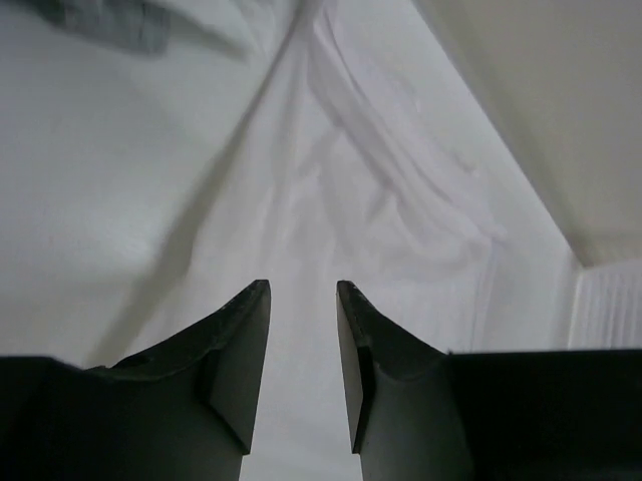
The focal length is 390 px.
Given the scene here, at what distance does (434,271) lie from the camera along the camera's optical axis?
14.60 inches

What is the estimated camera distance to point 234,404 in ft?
0.30

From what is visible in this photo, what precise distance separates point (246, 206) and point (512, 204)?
15.03 inches

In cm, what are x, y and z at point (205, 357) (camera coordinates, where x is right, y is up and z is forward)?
(-2.1, -2.2, 7.7)

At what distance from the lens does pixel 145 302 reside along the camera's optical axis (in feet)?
0.65

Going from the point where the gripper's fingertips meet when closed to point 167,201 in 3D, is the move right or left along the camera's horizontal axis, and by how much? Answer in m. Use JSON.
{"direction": "left", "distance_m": 0.073}

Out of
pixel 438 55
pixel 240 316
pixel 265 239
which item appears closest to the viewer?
pixel 240 316

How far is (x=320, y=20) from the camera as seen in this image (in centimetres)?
27.6

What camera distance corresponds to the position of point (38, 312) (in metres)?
0.17

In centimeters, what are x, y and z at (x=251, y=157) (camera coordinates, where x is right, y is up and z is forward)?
(-3.8, 5.4, 24.0)

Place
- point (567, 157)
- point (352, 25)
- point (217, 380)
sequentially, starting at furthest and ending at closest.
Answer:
point (567, 157) > point (352, 25) > point (217, 380)

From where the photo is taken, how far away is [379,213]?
0.32m

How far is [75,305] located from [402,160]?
0.27 metres

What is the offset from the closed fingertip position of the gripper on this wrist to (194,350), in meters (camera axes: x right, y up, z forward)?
(-0.020, -0.005, -0.068)

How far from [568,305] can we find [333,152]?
55.2 centimetres

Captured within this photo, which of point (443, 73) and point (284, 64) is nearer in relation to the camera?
point (284, 64)

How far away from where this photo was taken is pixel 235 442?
9.2 cm

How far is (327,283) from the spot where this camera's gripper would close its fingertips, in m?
0.13

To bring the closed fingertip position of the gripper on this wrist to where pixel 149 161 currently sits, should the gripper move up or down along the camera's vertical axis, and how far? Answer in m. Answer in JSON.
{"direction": "up", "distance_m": 0.060}

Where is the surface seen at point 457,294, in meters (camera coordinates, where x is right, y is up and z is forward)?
(0.148, -0.049, 0.399)

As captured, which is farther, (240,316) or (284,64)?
(284,64)

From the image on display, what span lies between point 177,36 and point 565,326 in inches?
26.50

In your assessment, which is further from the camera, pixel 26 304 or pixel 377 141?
pixel 377 141

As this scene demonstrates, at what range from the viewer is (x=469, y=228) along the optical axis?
1.362ft

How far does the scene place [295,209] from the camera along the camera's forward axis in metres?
0.26

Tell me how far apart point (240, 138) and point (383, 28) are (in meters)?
0.18

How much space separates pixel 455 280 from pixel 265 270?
0.759 ft
